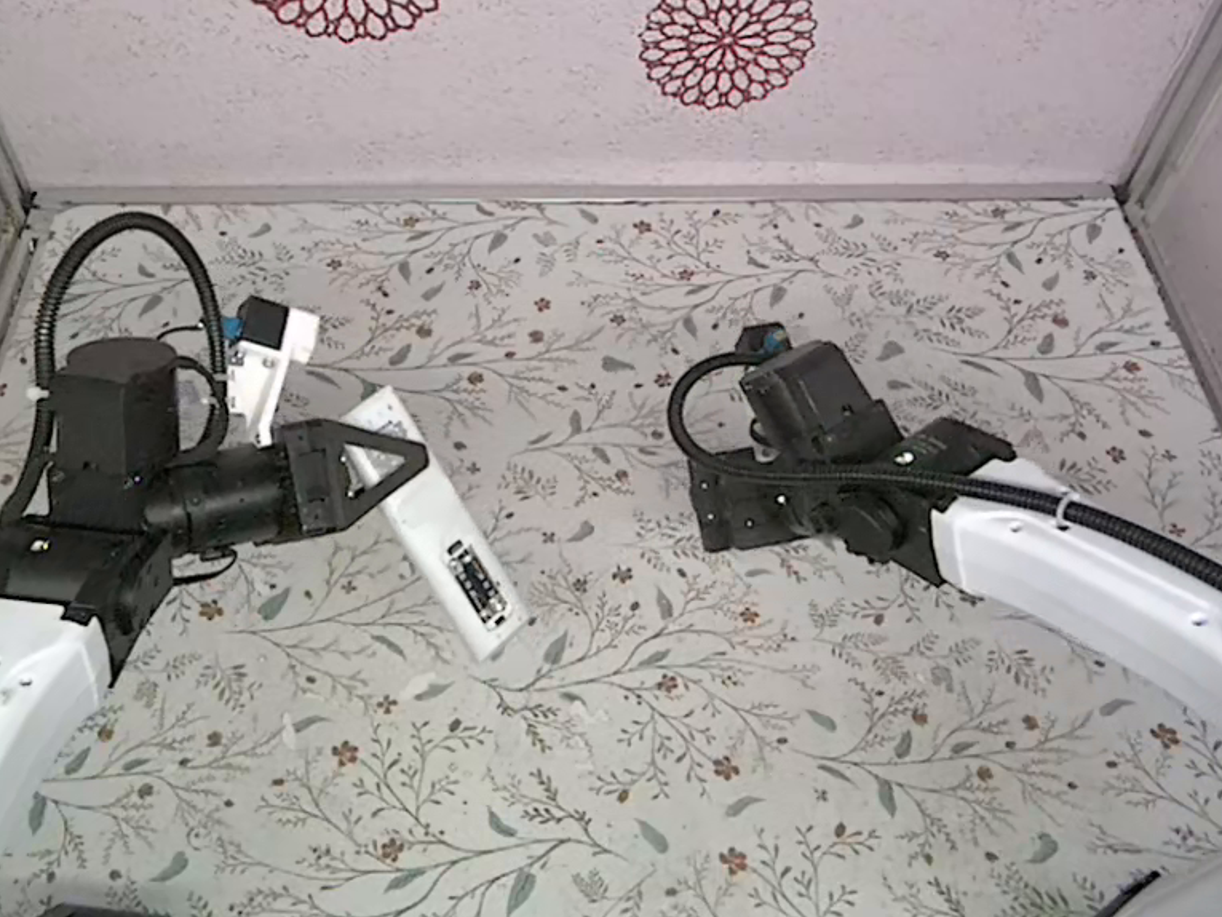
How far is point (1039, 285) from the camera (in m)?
1.169
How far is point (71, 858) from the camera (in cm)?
82.8
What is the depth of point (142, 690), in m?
0.906
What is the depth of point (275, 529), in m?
0.690
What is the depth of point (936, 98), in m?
1.203
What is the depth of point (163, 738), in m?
0.879
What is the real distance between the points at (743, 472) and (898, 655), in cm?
24.6
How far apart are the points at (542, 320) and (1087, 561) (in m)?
0.655
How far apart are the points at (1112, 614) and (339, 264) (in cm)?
81.4
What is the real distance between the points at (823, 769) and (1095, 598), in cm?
39.0
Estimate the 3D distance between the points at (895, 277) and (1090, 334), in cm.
18.4
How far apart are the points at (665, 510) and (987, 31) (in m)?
0.565
